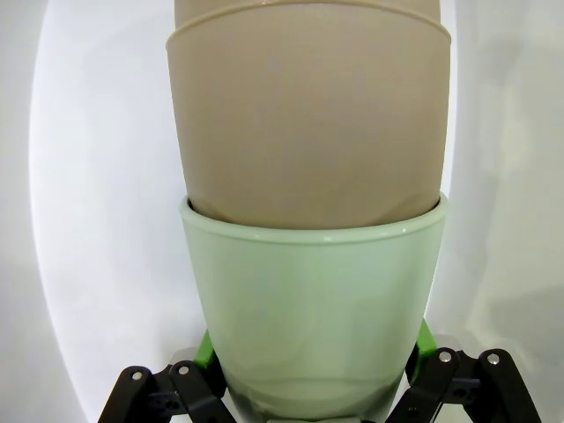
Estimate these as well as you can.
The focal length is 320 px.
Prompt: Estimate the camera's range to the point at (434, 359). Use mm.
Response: 87 mm

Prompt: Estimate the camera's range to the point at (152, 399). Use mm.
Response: 85 mm

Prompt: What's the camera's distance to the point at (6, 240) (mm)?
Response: 163 mm

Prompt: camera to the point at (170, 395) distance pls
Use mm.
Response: 86 mm

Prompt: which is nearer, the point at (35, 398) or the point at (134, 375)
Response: the point at (134, 375)

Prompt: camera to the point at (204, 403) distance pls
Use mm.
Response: 79 mm

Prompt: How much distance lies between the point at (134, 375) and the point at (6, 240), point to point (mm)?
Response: 168 mm

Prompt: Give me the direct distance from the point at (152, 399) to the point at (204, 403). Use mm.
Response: 21 mm

